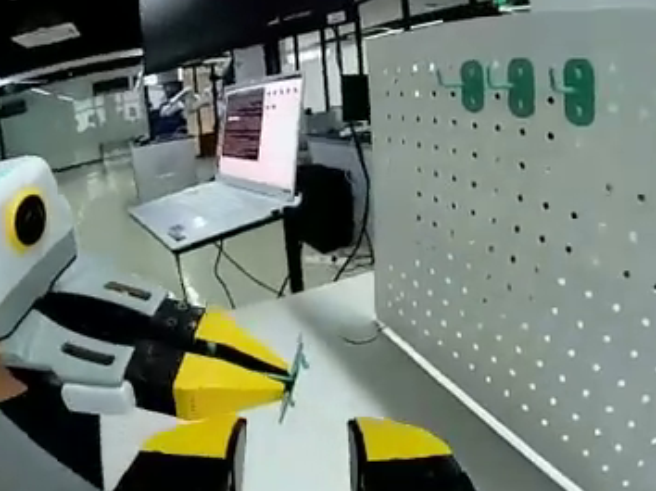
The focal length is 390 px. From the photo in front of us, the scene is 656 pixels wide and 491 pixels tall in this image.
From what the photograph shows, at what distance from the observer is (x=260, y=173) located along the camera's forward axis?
79.5cm

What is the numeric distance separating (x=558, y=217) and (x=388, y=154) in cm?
22.3

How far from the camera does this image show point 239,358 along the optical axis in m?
0.169

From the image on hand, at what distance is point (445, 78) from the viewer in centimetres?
32.0

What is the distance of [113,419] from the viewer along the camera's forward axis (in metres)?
0.367

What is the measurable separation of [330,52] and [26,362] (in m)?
5.417

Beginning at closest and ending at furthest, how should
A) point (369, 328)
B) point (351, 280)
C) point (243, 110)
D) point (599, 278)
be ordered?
point (599, 278), point (369, 328), point (351, 280), point (243, 110)

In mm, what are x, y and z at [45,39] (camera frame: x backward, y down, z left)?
(-3910, -2944, 3942)

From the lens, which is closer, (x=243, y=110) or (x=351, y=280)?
(x=351, y=280)

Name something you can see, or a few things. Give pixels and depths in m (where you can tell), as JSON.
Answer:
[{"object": "open laptop", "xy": [262, 136], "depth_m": 0.783}, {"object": "green hook", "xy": [293, 377]}]

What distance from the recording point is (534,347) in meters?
0.293

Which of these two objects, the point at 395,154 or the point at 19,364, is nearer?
the point at 19,364

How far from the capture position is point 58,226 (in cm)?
15.7

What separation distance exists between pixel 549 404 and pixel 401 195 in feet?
0.883

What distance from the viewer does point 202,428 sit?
0.087 meters

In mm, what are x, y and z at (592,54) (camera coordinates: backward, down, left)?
(-189, -120, -175)

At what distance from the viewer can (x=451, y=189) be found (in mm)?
354

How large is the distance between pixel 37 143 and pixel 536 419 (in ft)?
22.307
